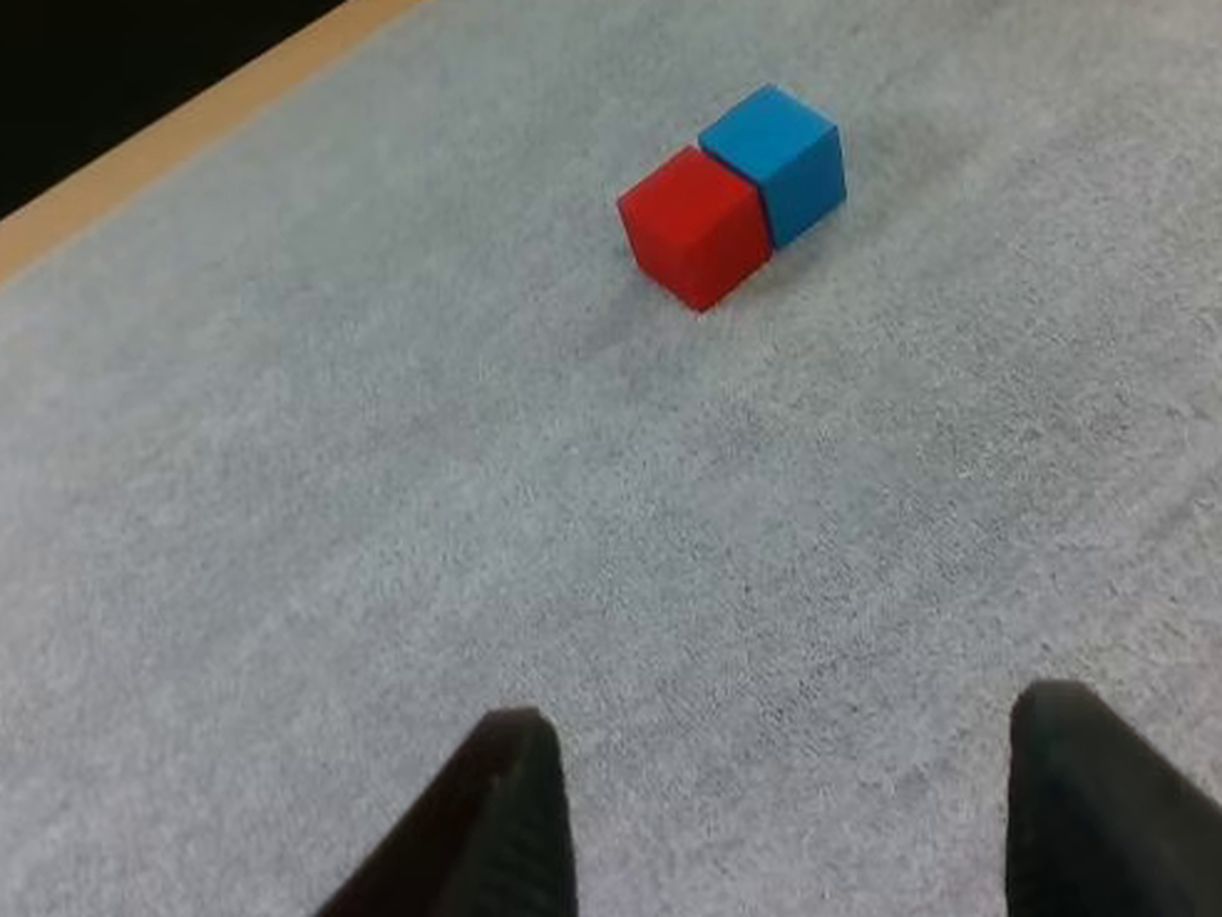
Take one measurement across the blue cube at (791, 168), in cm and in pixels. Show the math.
Physical span ~ 5.4 cm
Opposite edges: (742, 101), (826, 215)
Span in pixels = sqrt((826 - 742)**2 + (215 - 101)**2) = 142 px
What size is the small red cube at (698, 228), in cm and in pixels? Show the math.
Physical span ~ 5.2 cm
Opposite edges: (654, 173), (741, 281)
Span in pixels = sqrt((741 - 654)**2 + (281 - 173)**2) = 139 px
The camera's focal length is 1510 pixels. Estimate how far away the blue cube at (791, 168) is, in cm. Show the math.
Depth = focal length * physical span / span in pixels = 1510 * 5.4 / 142 = 57.4 cm
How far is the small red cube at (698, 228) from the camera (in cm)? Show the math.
Depth = focal length * physical span / span in pixels = 1510 * 5.2 / 139 = 56.5 cm
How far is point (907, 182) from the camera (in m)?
0.592
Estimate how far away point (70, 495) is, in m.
0.568
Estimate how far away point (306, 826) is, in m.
0.466
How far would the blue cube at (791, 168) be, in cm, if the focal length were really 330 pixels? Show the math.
Depth = focal length * physical span / span in pixels = 330 * 5.4 / 142 = 12.5 cm
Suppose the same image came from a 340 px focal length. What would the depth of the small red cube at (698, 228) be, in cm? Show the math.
Depth = focal length * physical span / span in pixels = 340 * 5.2 / 139 = 12.7 cm
